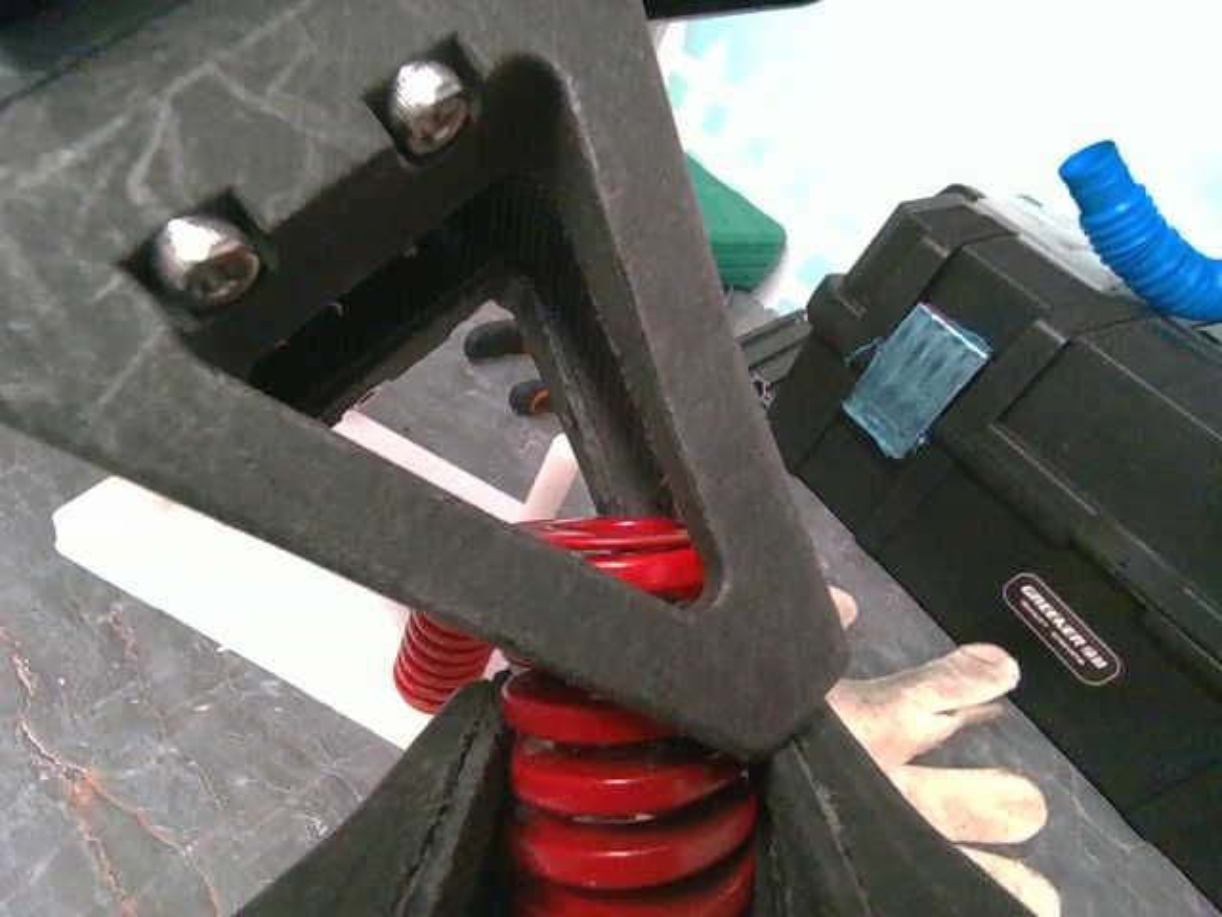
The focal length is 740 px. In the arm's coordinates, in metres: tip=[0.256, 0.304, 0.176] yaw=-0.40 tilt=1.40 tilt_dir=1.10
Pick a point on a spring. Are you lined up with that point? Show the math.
Spring: at (634, 816)
Spot straight below the gripper: (613, 711)
Gap right in the picture ≈ -0.004 m
Gap up in the picture ≈ -0.021 m
Picture right, in the arm's axes = (cos(yaw), sin(yaw)) = (cos(-0.40), sin(-0.40)) = (0.921, -0.389)
Picture up, in the arm's axes = (-sin(yaw), cos(yaw)) = (0.389, 0.921)
Move = gap right × picture right + gap up × picture up = -0.004 × (0.921, -0.389) + (-0.021) × (0.389, 0.921) = (-0.012, -0.018) m
Goal = tip + move = (0.256, 0.304) + (-0.012, -0.018) = (0.244, 0.286) m
Length of the move = √((-0.012)² + (-0.018)²) = 0.022 m
Lined up (within 0.02 m)? 0.022 ≥ 0.02, so no
